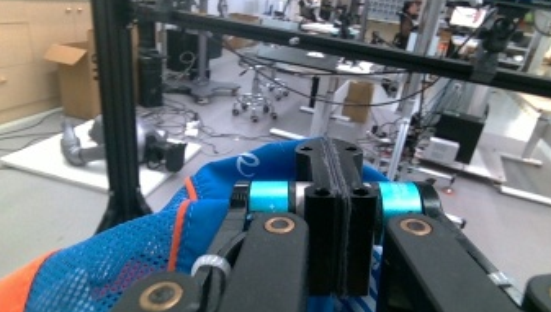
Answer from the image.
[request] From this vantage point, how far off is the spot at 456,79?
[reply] 0.789 meters or so.
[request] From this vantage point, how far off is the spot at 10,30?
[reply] 2.436 meters or so.
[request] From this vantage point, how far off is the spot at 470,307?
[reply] 0.051 meters or so.
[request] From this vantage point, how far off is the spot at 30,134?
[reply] 2.452 meters or so.
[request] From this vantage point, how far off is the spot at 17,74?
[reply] 2.549 meters or so.
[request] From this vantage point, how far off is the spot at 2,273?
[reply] 1.392 meters or so.
